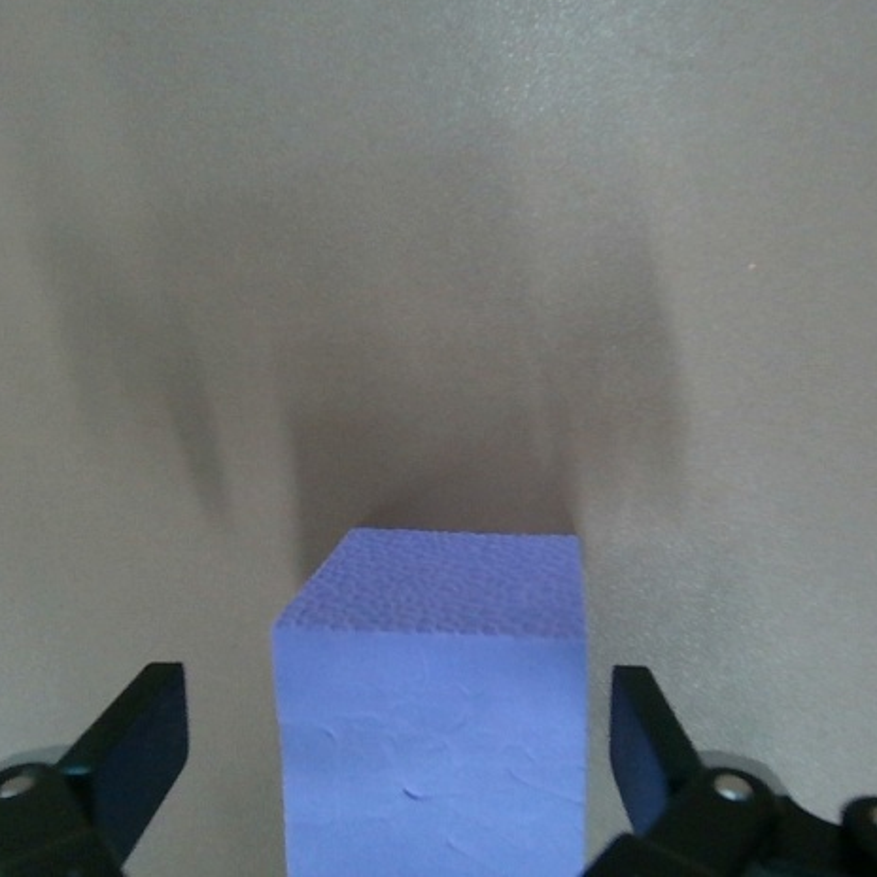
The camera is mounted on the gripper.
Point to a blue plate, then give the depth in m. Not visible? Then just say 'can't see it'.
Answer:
can't see it
